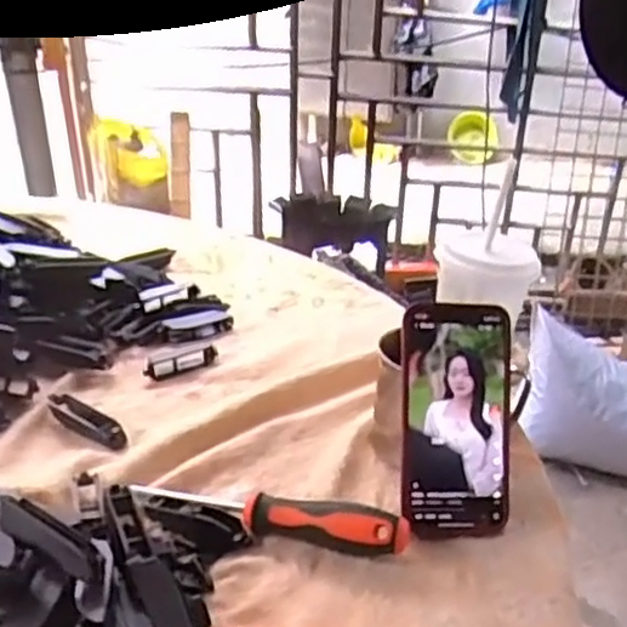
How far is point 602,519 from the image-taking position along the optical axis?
1.401 meters

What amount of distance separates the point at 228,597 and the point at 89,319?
1.110ft

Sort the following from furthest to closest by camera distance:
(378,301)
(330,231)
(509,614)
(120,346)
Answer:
1. (330,231)
2. (378,301)
3. (120,346)
4. (509,614)

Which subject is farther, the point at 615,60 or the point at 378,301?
the point at 615,60

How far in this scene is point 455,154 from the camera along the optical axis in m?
2.829

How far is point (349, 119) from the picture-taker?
2.827m

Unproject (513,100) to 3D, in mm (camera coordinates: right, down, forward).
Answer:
(476, -501, 1851)

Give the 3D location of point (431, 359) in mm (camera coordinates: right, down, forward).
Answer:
(80, 31, 515)

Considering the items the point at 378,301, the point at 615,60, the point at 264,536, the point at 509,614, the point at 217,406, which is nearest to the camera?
the point at 509,614

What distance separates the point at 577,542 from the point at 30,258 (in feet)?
3.588

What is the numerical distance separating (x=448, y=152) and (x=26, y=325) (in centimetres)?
237.3

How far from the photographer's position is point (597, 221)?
187.1 centimetres

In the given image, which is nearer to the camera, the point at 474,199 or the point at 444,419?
the point at 444,419

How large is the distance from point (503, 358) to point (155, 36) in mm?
1730

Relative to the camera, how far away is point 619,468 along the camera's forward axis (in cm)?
151.4

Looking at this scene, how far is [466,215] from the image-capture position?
83.29 inches

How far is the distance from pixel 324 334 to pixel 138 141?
4.575 feet

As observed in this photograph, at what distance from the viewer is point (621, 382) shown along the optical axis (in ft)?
4.889

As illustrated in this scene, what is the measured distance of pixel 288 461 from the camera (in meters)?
0.573

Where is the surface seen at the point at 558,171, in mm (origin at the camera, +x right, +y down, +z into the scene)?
(593, -341, 1855)

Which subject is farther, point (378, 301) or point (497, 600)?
point (378, 301)

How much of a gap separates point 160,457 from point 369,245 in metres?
1.438

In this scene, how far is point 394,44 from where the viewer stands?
272.3 cm
